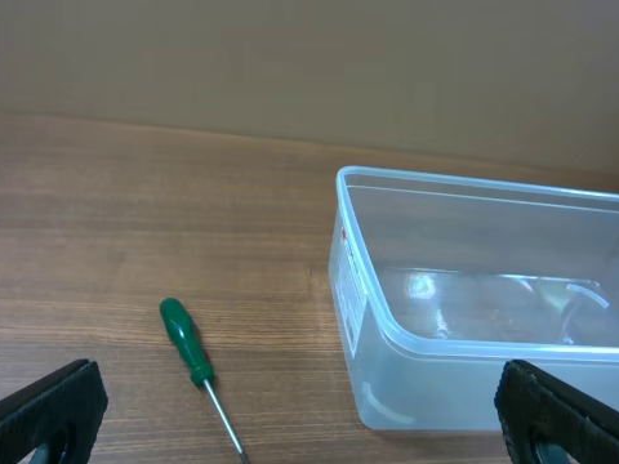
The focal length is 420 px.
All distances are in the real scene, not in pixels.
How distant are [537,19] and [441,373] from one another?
1.786 ft

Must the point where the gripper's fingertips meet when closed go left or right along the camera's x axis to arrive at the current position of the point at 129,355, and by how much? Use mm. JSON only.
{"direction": "left", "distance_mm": 118}

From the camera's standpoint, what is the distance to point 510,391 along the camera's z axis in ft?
0.300

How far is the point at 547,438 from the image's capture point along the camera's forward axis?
8.0cm

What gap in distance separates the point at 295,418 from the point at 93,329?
0.153 meters

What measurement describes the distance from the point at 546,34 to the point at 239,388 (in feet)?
1.960

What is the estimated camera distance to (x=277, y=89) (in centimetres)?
56.9

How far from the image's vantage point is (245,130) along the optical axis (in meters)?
0.598

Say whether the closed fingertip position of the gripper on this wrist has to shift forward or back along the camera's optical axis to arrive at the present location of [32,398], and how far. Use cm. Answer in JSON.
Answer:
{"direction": "back", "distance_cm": 2.3}

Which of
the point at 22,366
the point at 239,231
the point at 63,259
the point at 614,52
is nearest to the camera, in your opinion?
the point at 22,366

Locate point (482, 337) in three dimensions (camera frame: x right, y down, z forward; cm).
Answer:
(14.3, 8.7, 34.5)

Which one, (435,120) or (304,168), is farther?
(435,120)

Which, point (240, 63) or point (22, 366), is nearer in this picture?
point (22, 366)

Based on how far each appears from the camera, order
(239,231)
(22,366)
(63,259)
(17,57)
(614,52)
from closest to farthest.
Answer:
(22,366) → (63,259) → (239,231) → (17,57) → (614,52)

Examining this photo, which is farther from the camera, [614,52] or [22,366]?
[614,52]

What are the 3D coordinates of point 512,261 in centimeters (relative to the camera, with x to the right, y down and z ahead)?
(19.3, 2.8, 39.9)

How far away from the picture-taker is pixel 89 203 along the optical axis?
0.406m

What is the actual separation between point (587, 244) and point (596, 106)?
1.176 feet

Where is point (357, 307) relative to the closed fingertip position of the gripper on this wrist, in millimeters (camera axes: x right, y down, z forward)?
(31, 12, 160)

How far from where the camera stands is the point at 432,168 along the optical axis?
61.1cm

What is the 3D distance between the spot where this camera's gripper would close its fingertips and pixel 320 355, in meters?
0.216

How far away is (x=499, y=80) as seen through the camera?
0.597 m

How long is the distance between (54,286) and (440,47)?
52.9cm

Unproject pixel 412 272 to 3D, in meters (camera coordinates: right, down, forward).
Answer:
(0.095, 0.038, 0.391)

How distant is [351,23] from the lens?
531mm

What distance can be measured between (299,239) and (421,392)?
21.9 centimetres

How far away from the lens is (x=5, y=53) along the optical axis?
50.6 centimetres
